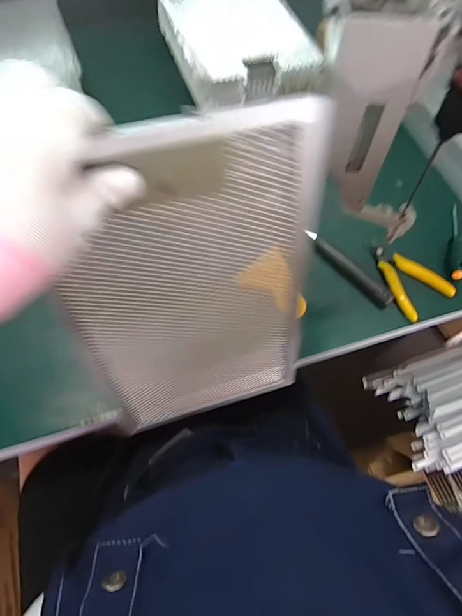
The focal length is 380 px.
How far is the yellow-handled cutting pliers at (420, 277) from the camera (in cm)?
51.1
